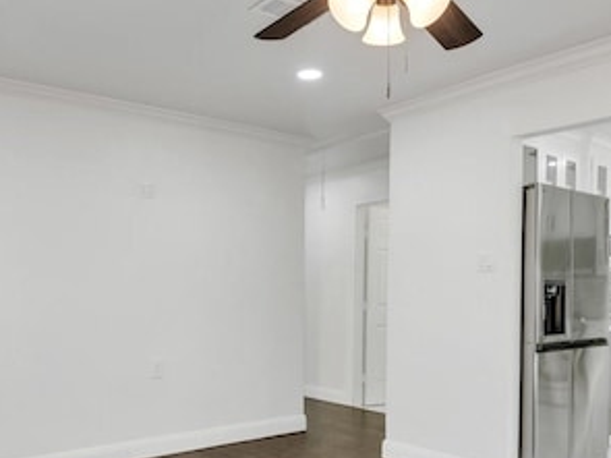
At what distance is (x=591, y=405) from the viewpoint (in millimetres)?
4397

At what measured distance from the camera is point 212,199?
5016 millimetres

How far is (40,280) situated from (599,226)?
156 inches

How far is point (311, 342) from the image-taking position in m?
7.17

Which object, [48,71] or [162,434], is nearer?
[48,71]

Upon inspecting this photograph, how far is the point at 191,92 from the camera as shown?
170 inches

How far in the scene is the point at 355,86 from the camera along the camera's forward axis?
4.25 meters

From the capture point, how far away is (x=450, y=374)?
4.26 m

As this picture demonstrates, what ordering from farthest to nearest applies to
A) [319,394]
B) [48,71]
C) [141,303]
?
[319,394] → [141,303] → [48,71]

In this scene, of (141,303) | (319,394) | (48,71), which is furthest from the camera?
(319,394)

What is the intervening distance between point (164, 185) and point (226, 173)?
1.94 ft

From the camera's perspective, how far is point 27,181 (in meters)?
4.04

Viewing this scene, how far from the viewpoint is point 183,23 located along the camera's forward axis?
3.22 m

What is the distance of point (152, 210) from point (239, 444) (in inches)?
79.6

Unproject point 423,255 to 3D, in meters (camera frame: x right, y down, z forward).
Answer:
(0.84, 0.21, 4.52)

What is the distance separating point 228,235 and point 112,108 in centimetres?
134

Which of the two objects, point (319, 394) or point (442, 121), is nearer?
point (442, 121)

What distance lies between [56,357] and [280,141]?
2.62 metres

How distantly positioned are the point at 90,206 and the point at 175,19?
1.70 metres

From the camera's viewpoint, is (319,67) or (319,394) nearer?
(319,67)

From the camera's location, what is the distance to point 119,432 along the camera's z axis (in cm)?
430

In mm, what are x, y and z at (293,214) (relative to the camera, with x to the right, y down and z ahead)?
(-128, -113, 5557)

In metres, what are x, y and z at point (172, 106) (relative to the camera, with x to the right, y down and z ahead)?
(-1.00, -0.89, 4.65)
